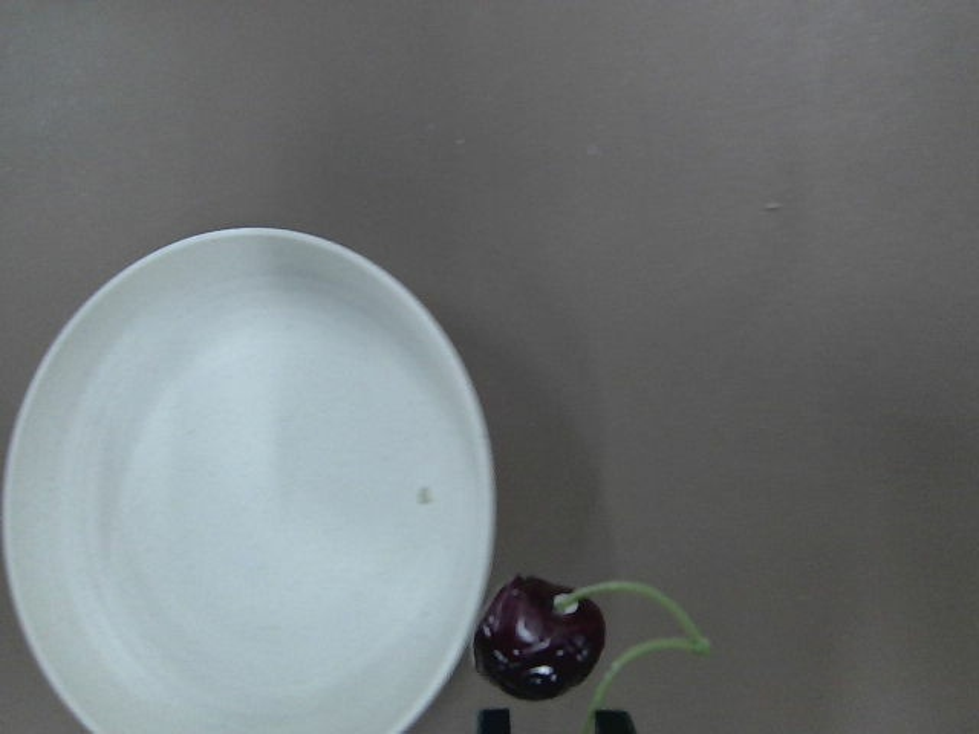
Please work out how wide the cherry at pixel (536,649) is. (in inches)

1.1 in

